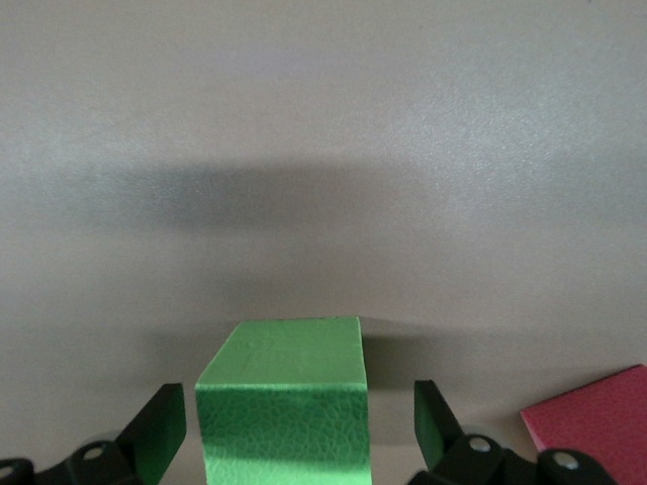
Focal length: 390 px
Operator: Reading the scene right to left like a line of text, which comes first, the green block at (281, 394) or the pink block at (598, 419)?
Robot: The pink block.
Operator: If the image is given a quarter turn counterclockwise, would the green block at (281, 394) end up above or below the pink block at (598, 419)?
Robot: Below.
